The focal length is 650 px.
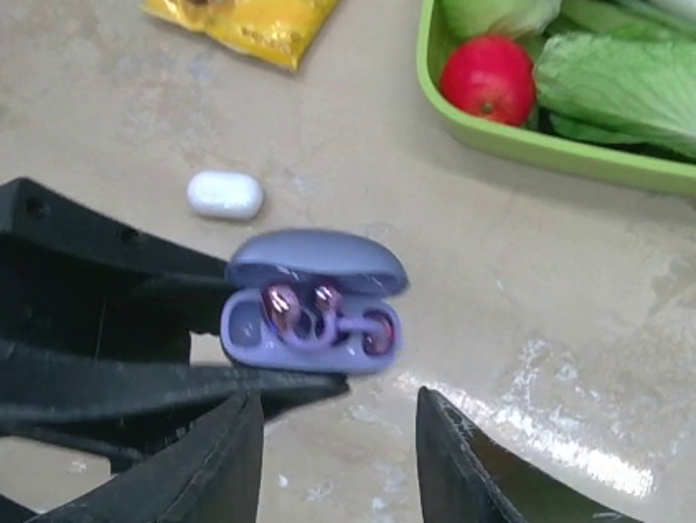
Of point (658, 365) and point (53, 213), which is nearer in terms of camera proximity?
point (53, 213)

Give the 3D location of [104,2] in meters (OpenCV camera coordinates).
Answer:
(-0.244, -0.258, 0.672)

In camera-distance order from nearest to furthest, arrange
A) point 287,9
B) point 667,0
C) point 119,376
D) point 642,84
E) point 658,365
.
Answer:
point 119,376
point 642,84
point 658,365
point 667,0
point 287,9

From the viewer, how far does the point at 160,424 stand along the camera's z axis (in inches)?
8.99

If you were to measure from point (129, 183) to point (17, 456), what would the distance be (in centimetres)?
25.8

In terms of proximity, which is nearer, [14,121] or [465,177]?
[465,177]

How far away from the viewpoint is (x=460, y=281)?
541mm

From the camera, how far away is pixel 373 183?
0.577 metres

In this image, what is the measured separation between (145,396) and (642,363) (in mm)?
424

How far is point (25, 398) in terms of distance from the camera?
7.28 inches

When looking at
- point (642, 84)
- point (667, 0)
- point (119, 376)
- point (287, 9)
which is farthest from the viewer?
point (287, 9)

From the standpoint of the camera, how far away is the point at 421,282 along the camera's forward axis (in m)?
0.544

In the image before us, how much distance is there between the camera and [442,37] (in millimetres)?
553

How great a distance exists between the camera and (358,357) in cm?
21.8

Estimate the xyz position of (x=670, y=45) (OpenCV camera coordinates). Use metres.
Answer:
(0.227, -0.151, 0.471)

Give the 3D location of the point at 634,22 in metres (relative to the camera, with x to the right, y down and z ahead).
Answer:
(0.226, -0.188, 0.530)

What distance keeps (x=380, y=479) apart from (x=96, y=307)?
0.325 metres

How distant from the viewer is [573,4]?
1.820ft

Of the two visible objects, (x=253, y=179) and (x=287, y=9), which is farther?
(x=287, y=9)

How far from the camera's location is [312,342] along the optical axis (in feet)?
0.708

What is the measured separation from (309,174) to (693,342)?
0.347 m

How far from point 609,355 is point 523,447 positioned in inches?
3.97

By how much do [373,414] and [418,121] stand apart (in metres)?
0.263
